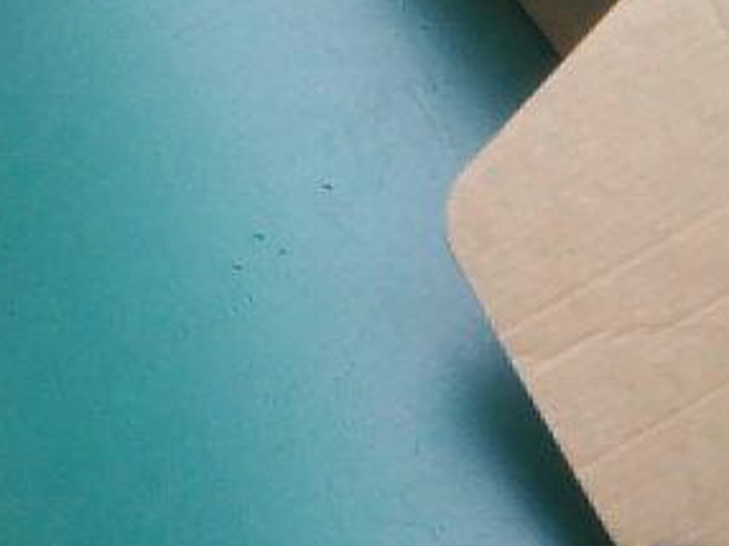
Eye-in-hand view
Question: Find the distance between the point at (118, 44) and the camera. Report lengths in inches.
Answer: 17.5 inches

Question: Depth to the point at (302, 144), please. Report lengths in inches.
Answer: 16.6 inches

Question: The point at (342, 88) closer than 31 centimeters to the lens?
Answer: No

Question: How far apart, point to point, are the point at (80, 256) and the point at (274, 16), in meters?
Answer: 0.109 meters

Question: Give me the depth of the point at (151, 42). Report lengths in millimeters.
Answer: 444 millimeters

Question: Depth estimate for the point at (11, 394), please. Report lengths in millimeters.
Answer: 396 millimeters

